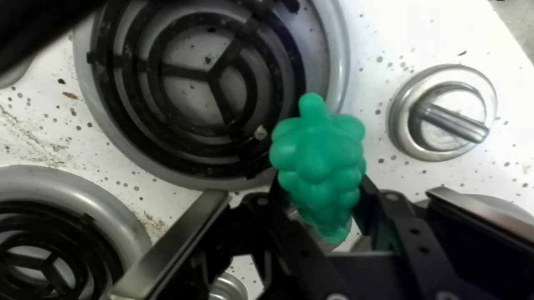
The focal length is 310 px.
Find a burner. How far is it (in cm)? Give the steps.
Location: (205, 147)
Opposite edges: (84, 94), (326, 94)
Size in pixels = 326 - 84 = 242 px
Actual size ≈ 12.5 cm
Depth = focal length · actual size / size in pixels = 310 · 12.5 / 242 = 16.0 cm
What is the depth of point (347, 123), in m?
0.135
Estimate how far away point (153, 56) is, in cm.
14.8
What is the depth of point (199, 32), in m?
0.146
